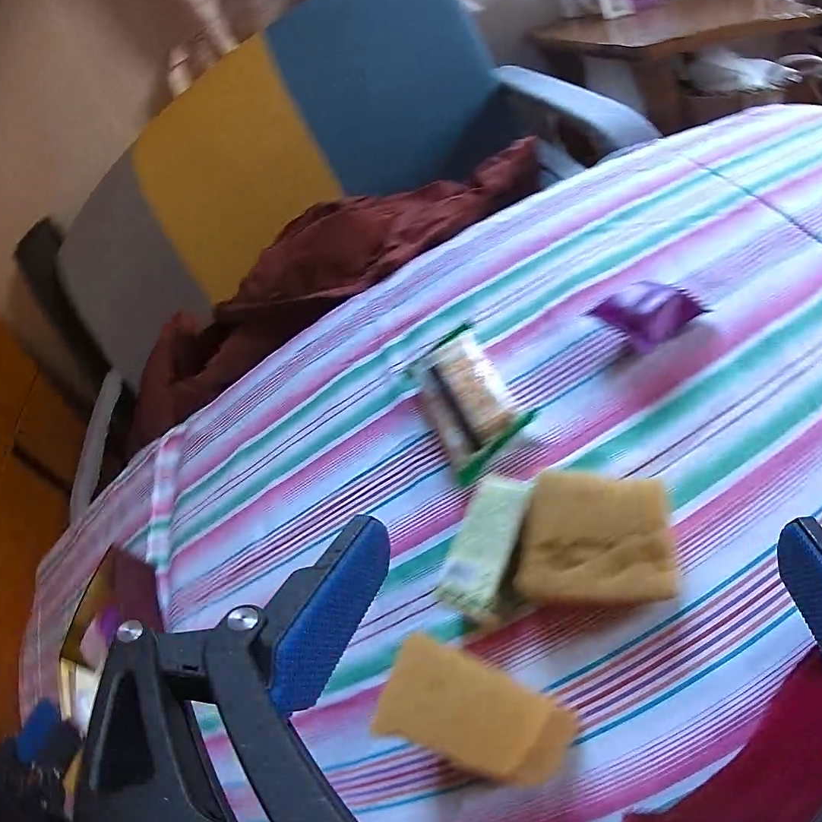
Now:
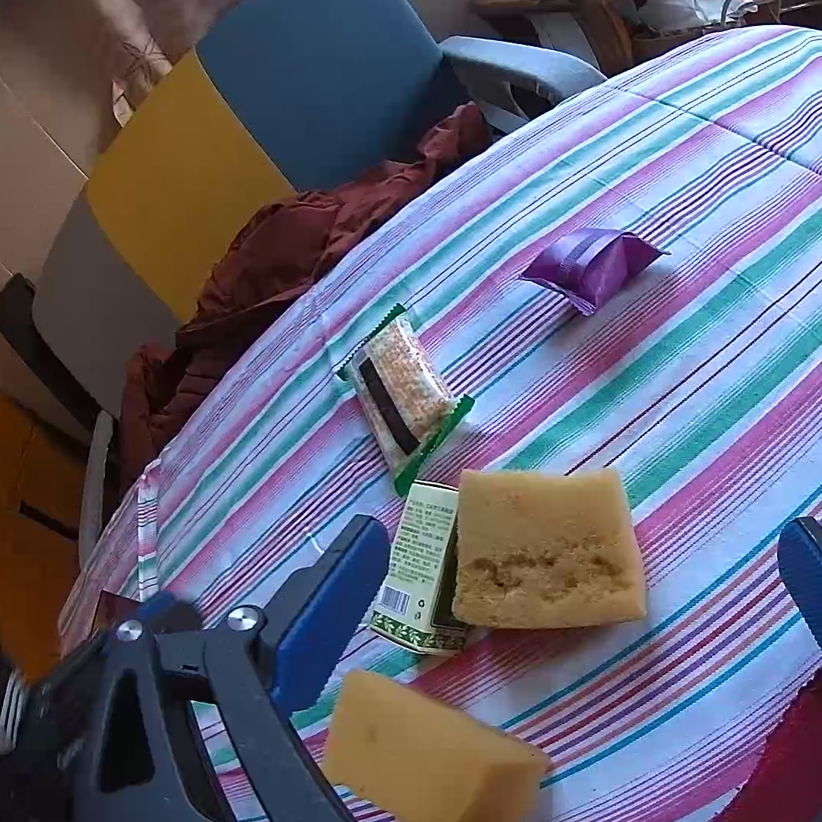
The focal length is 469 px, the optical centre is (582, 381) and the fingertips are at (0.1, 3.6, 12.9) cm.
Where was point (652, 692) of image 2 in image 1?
[675, 663]
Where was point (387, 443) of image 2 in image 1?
[454, 439]
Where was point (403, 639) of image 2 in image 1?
[468, 604]
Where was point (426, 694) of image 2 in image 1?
[475, 659]
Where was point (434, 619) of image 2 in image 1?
[499, 589]
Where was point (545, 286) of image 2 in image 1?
[606, 324]
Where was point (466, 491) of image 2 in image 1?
[540, 484]
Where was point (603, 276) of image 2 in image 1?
[659, 323]
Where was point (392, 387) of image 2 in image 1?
[459, 392]
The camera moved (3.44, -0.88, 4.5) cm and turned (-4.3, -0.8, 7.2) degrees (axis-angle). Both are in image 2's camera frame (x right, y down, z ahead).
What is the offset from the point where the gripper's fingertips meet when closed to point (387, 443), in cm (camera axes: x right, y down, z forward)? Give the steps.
In image 1: (454, 439)
Lens distortion: too large to triangulate
Depth ≈ 23.3 cm
Right of the camera ≈ -10.4 cm
Down from the camera ≈ 3.3 cm
From the fingertips = (right, down, depth) − fingertips = (-10.4, 3.3, 23.3) − (0.1, 3.6, 12.9) = (-10.5, -0.3, 10.4) cm
Between the fingers? no
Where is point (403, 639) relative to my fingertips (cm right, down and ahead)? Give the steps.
In image 1: (468, 604)
Lens distortion: too large to triangulate
Depth ≈ 15.9 cm
Right of the camera ≈ -7.2 cm
Down from the camera ≈ 10.5 cm
From the fingertips = (right, down, depth) − fingertips = (-7.2, 10.5, 15.9) − (0.1, 3.6, 12.9) = (-7.3, 6.9, 3.0) cm
Between the fingers? no
